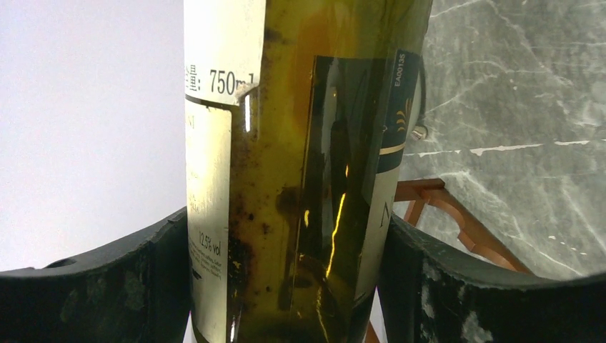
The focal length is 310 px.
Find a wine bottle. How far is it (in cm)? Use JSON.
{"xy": [301, 66], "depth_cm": 7.1}
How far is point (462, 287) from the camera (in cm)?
6.9
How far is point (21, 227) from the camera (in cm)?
57.4
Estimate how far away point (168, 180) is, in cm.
60.6
